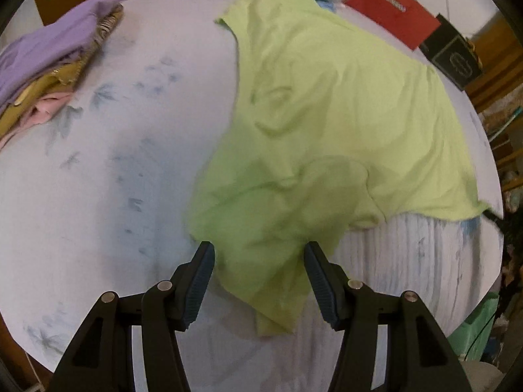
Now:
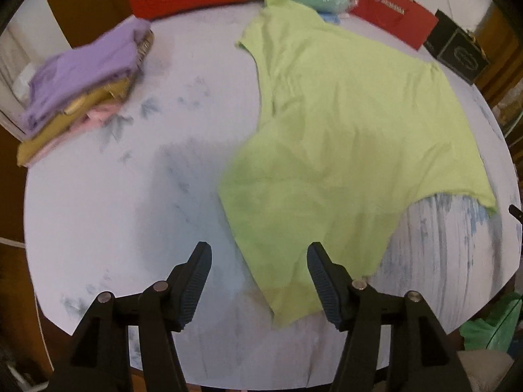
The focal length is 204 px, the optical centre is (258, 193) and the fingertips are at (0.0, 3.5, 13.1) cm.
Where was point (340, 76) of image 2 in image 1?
[334, 68]
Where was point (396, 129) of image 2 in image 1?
[389, 131]
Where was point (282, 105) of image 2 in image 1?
[265, 94]
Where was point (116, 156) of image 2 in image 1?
[60, 158]
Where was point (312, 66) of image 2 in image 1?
[304, 52]
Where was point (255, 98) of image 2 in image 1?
[232, 84]
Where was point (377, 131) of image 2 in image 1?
[369, 132]
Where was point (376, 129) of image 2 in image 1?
[368, 130]
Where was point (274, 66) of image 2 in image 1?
[259, 48]
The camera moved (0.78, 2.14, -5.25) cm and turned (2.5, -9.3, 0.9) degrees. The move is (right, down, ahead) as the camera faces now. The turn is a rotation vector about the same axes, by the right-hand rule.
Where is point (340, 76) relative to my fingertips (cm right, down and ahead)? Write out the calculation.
Same point in image 1: (334, 68)
Lens distortion: large, but it mostly cancels out here
Without the rotation = (334, 68) rotated by (-2.5, 9.3, -0.9) degrees = (370, 70)
Disparity in x = 370 - 340 = 30 px
Pixels from centre = 370 - 258 = 112 px
Depth = (focal length * move right - pixels from centre * move ahead) / disparity = (204 * 0.78 - 112 * (-5.25)) / 30 = (159.12 - (-588)) / 30 = 747.12 / 30 = 24.9 cm
Right of the camera ≈ 12.3 cm
Down from the camera ≈ -17.5 cm
Offset = (right, down, depth) - fingertips = (12.3, -17.5, 24.9) - (0.0, 3.5, 13.1) = (12.3, -21.0, 11.8) cm
Between the fingers? no
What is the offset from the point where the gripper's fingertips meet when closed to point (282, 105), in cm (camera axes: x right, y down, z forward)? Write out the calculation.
Same point in image 1: (265, 94)
Lens distortion: too large to triangulate
Estimated depth ≈ 23.0 cm
Right of the camera ≈ 2.9 cm
Down from the camera ≈ -10.7 cm
Offset = (right, down, depth) - fingertips = (2.9, -10.7, 23.0) - (0.0, 3.5, 13.1) = (2.9, -14.2, 9.9) cm
Between the fingers? no
